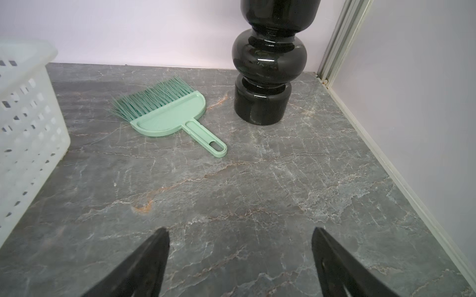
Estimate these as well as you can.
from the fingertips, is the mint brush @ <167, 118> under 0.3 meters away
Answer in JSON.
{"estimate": true}

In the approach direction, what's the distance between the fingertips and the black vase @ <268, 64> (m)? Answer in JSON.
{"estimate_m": 0.163}

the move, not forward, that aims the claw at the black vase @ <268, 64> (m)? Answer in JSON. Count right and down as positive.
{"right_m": 0.034, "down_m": -0.078}

